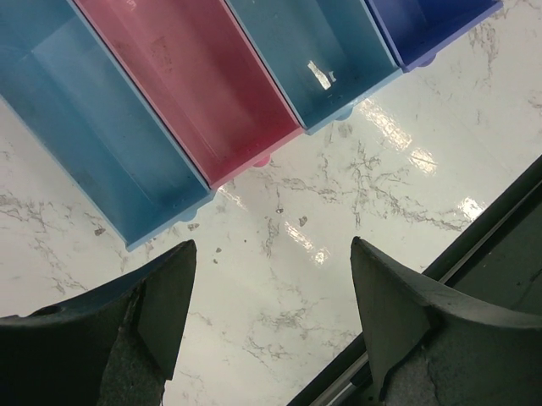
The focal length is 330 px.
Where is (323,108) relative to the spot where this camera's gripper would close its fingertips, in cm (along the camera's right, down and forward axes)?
(3.9, -9.5, 11.5)

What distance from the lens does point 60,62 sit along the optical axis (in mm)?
261

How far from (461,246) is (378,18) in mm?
256

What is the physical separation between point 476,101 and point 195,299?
329 mm

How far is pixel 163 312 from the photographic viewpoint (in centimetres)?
10.4

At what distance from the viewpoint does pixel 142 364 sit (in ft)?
0.293

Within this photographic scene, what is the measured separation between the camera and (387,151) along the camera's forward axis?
0.309m

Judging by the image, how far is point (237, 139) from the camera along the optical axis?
0.953ft

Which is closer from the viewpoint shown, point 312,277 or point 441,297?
point 441,297

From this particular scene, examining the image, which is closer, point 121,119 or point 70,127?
point 70,127

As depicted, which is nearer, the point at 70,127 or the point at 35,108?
the point at 35,108

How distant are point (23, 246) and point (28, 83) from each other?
15.5 cm

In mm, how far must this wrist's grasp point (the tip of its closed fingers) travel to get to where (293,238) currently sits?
177

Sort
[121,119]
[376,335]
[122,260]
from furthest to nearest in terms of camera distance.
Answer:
[122,260]
[121,119]
[376,335]

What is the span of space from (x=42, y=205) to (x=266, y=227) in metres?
0.201

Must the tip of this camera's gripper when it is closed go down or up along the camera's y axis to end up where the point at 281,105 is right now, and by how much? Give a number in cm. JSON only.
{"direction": "up", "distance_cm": 8.4}

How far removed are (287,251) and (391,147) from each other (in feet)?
0.459

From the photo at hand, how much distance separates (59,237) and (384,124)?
31.4cm

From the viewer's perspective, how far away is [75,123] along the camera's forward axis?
0.846 feet

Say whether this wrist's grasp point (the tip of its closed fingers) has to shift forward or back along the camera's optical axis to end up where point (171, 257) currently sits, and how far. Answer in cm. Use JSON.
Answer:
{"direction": "back", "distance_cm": 3.3}

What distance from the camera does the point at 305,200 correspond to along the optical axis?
0.315 metres

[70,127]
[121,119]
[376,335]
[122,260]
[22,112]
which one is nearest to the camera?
[376,335]

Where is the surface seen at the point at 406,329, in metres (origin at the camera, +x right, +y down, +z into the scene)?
(0.034, 0.033, 0.087)

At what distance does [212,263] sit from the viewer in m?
0.324

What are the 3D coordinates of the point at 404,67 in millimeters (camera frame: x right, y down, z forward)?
(84, -89, 215)

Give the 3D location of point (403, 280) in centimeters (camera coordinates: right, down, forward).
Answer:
(3.7, 2.2, 9.5)

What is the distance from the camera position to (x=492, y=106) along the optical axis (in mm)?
307
